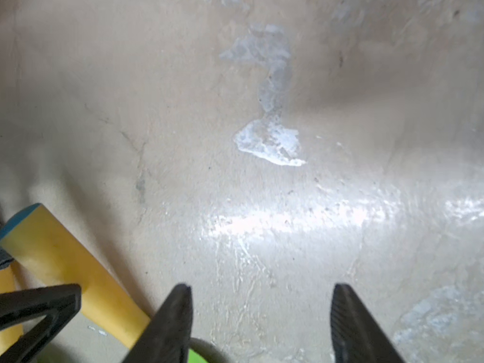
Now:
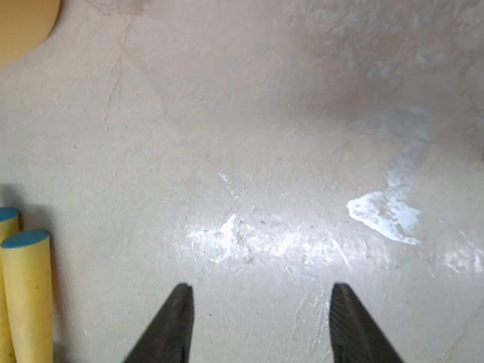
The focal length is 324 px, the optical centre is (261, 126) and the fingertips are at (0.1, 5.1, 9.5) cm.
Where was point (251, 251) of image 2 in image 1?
[165, 204]
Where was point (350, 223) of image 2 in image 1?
[240, 156]
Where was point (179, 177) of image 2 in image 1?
[90, 145]
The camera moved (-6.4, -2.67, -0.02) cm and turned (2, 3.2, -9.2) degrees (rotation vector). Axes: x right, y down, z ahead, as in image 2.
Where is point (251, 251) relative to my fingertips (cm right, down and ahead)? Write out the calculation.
Match in image 1: (165, 204)
Lens distortion: small
Corrected for the turn = (165, 204) rotated by (-2, -3.2, 9.2) degrees = (132, 199)
Shift in x = 132 - 251 = -119 px
Pixels from centre = 132 - 261 = -129 px
Depth = (focal length * move right - pixels from centre * move ahead) / shift = (324 * (-6.4) - (-129) * (-0.02)) / (-119) = (-2073.6 - 2.58) / (-119) = -2076.18 / (-119) = 17.4 cm
Right of the camera ~ -0.5 cm
Down from the camera ~ 6.3 cm
Offset = (right, down, depth) - fingertips = (-0.5, 6.3, 17.4) - (0.1, 5.1, 9.5) = (-0.6, 1.2, 7.9) cm
Would closing now pinch that exact spot? no
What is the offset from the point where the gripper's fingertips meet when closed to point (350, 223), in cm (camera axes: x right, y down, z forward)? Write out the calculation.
Match in image 1: (240, 156)
Lens distortion: small
Corrected for the turn = (240, 156) rotated by (-2, -3.2, 9.2) degrees = (216, 162)
Shift in x = 216 - 350 = -134 px
Pixels from centre = 216 - 261 = -45 px
Depth = (focal length * move right - pixels from centre * move ahead) / shift = (324 * (-6.4) - (-45) * (-0.02)) / (-134) = (-2073.6 - 0.9) / (-134) = -2074.5 / (-134) = 15.5 cm
Right of the camera ~ 4.2 cm
Down from the camera ~ 4.3 cm
Offset = (right, down, depth) - fingertips = (4.2, 4.3, 15.5) - (0.1, 5.1, 9.5) = (4.1, -0.8, 6.0) cm
Would closing now pinch that exact spot? no
